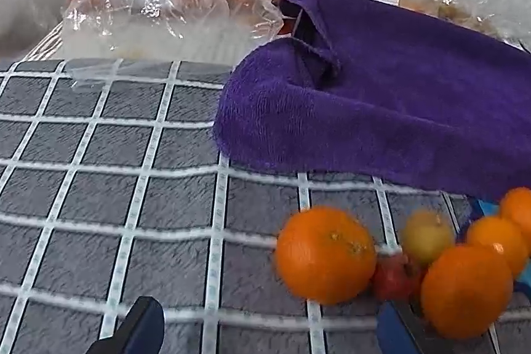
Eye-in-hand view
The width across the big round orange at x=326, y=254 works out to 0.041 metres.
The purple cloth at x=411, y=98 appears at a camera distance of 0.259 metres.
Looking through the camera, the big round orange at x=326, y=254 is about 0.139 metres away.
